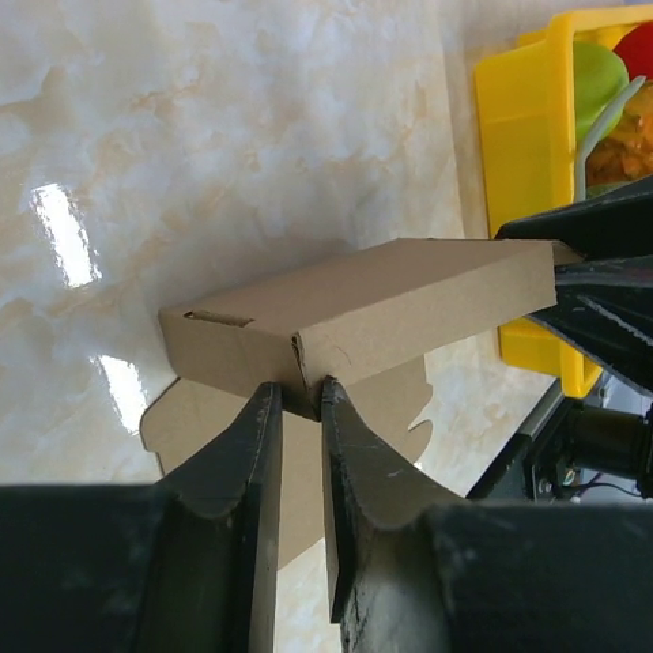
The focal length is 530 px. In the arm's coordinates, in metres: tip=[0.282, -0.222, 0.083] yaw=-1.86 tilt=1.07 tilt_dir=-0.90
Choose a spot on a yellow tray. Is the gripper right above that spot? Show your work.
Yellow tray: at (524, 150)
Going straight down, the gripper lands at: (217, 379)
Gap right in the image ≈ 0.234 m
Gap up in the image ≈ 0.115 m
Image right, in the arm's axes = (cos(yaw), sin(yaw)) = (cos(-1.86), sin(-1.86)) = (-0.285, -0.958)
Image up, in the arm's axes = (-sin(yaw), cos(yaw)) = (0.958, -0.285)
Move = gap right * image right + gap up * image up = 0.234 * (-0.285, -0.958) + 0.115 * (0.958, -0.285) = (0.043, -0.257) m
Goal = tip + move = (0.282, -0.222) + (0.043, -0.257) = (0.325, -0.479) m
Length of the move = sqrt(0.043^2 + (-0.257)^2) = 0.261 m
Lined up (within 0.02 m)? 0.261 >= 0.02, so no
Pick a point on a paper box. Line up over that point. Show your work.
Paper box: at (372, 320)
Going straight down, the gripper lands at: (217, 379)
Gap right in the image ≈ 0.017 m
Gap up in the image ≈ 0.021 m
Image right, in the arm's axes = (cos(yaw), sin(yaw)) = (cos(-1.86), sin(-1.86)) = (-0.285, -0.958)
Image up, in the arm's axes = (-sin(yaw), cos(yaw)) = (0.958, -0.285)
Move = gap right * image right + gap up * image up = 0.017 * (-0.285, -0.958) + 0.021 * (0.958, -0.285) = (0.015, -0.022) m
Goal = tip + move = (0.282, -0.222) + (0.015, -0.022) = (0.297, -0.244) m
Length of the move = sqrt(0.015^2 + (-0.022)^2) = 0.027 m
Lined up before the move (within 0.02 m)? 0.027 >= 0.02, so no
